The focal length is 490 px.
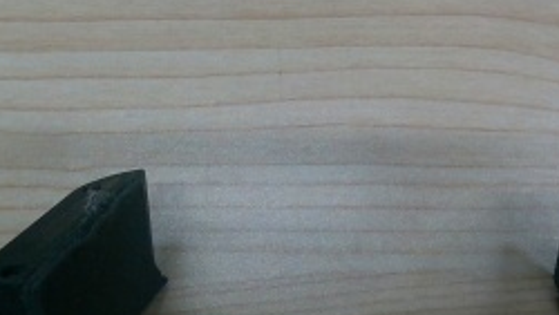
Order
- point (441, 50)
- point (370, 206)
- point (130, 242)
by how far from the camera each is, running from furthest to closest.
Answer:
point (441, 50)
point (370, 206)
point (130, 242)

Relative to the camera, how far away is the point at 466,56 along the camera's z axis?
0.125 metres

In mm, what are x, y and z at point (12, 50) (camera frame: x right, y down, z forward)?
(-70, -28, 133)

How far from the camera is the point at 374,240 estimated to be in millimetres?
102

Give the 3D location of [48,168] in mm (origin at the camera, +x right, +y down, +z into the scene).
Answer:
(-53, 3, 115)

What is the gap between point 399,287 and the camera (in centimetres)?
9.7

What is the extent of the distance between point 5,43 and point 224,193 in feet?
0.248

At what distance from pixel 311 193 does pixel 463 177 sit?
0.035 m

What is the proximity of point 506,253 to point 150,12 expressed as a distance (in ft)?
0.360

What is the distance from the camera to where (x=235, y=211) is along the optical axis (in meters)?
0.107

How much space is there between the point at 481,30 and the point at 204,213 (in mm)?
88

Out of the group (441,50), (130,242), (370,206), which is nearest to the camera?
(130,242)

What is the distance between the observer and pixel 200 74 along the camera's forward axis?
127mm

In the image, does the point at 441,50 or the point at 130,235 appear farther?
the point at 441,50

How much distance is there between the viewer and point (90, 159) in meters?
0.116

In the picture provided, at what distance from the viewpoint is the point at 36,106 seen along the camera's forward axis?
0.124 meters

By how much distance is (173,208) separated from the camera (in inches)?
4.27

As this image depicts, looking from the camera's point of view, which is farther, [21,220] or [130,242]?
[21,220]

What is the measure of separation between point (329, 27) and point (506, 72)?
0.047 metres

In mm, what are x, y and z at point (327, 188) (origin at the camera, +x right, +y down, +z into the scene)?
(11, 7, 109)

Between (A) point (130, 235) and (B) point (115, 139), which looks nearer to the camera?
(A) point (130, 235)

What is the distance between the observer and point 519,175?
108 mm

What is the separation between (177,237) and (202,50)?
0.170 ft
